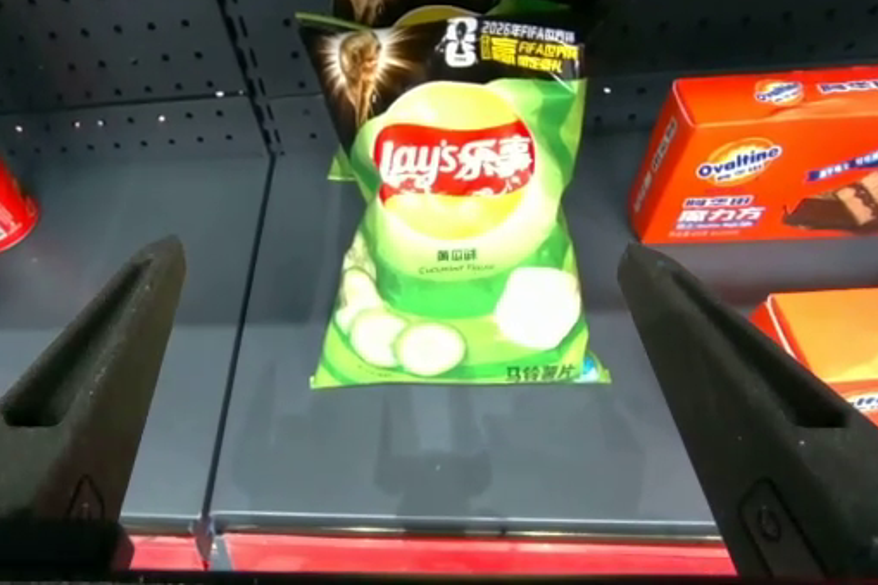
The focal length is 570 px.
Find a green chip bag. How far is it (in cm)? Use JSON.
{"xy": [451, 92], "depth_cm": 26.7}
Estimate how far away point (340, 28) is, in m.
0.29
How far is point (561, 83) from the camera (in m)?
0.28
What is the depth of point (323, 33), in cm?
29.4
